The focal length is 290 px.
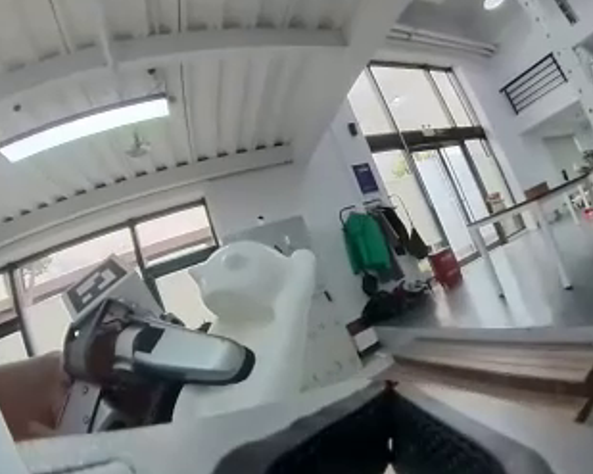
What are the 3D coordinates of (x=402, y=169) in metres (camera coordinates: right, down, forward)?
(1.653, -1.107, 4.419)

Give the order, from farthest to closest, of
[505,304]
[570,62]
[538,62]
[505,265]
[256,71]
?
[538,62]
[505,265]
[256,71]
[505,304]
[570,62]

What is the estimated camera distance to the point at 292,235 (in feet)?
9.769

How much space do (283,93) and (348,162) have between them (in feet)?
5.018

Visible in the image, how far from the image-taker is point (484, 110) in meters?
4.987

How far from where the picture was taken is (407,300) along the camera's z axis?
322.6cm

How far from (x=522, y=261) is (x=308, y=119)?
2.891m

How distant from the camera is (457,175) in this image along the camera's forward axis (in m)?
4.673

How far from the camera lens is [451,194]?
455.1 centimetres

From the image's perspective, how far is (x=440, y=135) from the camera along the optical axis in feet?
15.617

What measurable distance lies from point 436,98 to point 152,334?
6361 millimetres

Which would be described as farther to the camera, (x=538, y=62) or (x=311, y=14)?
(x=538, y=62)

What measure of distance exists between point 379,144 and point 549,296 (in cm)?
351.3

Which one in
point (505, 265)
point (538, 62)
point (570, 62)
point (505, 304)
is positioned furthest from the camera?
point (538, 62)

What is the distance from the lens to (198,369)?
0.492 ft

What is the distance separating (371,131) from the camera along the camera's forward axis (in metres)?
4.467

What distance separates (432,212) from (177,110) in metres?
3.778

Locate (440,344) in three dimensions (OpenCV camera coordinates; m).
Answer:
(1.061, 0.841, 1.954)

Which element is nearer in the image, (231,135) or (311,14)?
(311,14)

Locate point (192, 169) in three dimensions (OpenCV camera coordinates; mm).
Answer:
(-1144, -719, 3257)

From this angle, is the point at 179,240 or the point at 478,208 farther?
the point at 478,208

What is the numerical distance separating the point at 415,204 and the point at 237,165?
2.716 meters

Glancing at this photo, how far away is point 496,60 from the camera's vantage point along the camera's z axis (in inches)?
205.39
